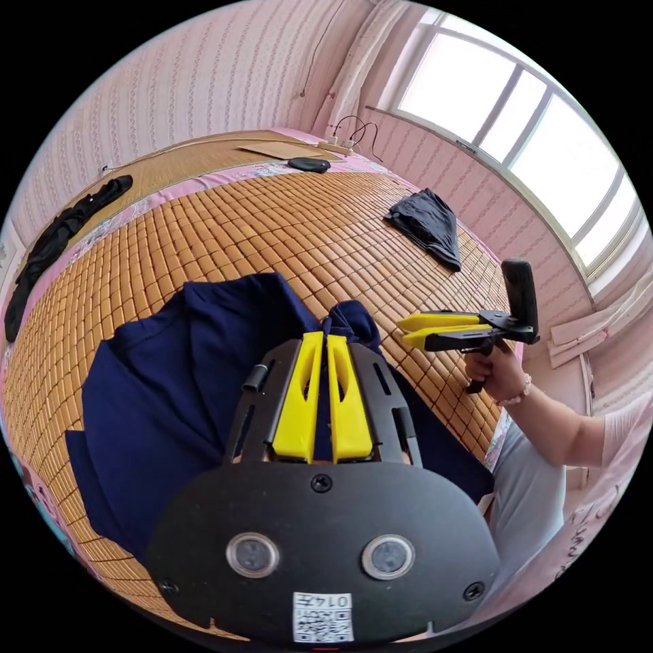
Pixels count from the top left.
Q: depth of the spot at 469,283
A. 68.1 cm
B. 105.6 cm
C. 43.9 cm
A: C. 43.9 cm
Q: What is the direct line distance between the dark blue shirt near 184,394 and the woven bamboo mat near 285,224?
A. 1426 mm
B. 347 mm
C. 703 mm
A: B. 347 mm
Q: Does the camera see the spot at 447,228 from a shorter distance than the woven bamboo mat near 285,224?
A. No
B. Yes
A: A. No
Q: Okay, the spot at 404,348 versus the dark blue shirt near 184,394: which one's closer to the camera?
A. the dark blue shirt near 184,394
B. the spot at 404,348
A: A. the dark blue shirt near 184,394
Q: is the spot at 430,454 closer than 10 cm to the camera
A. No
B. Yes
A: A. No
